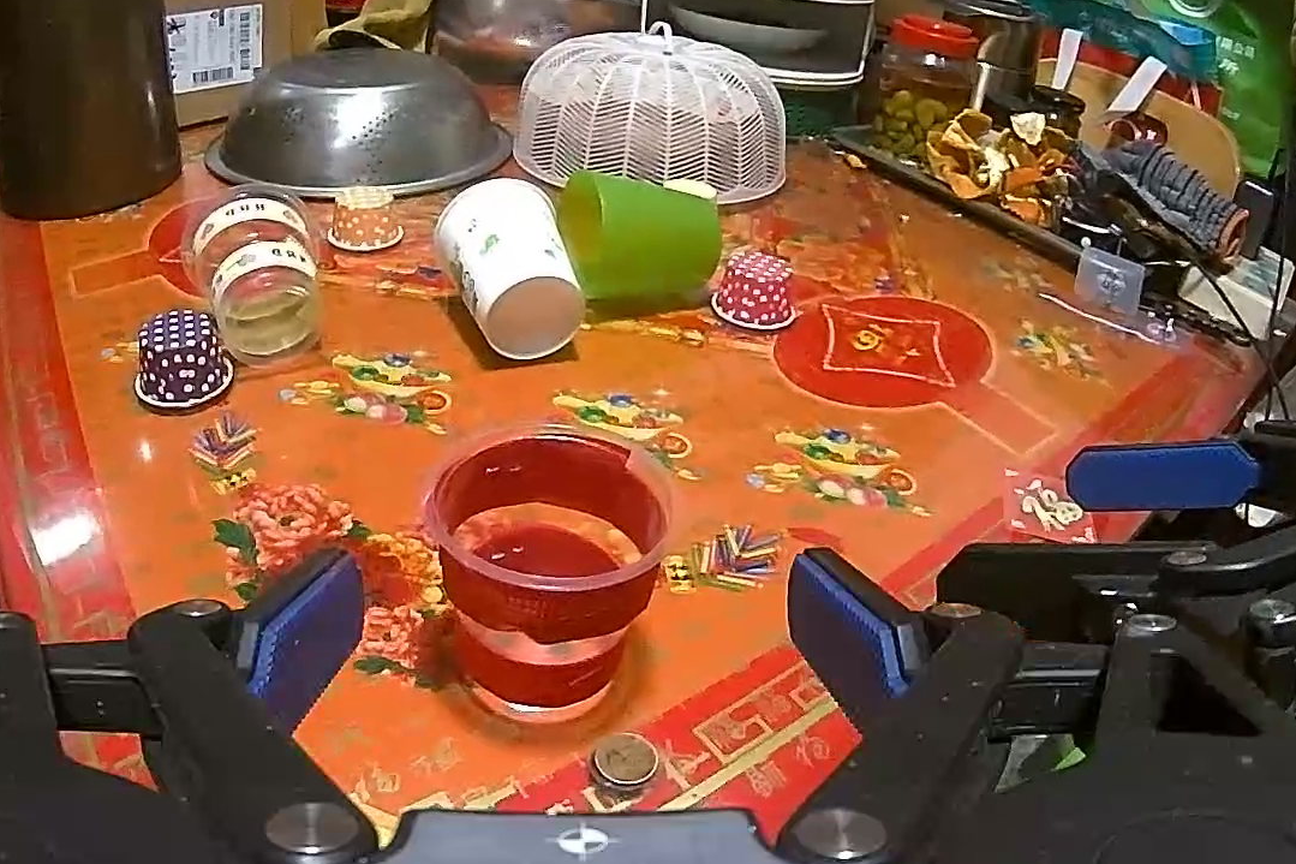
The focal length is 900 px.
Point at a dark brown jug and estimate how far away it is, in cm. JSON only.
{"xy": [71, 36], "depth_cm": 51.8}
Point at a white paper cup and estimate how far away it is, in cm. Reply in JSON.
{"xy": [509, 264], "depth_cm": 42.5}
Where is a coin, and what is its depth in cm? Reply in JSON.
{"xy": [623, 763], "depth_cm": 25.2}
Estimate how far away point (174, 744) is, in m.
0.073
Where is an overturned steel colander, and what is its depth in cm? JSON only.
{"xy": [362, 120], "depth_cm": 62.5}
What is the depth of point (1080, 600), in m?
0.126
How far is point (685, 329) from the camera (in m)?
0.494
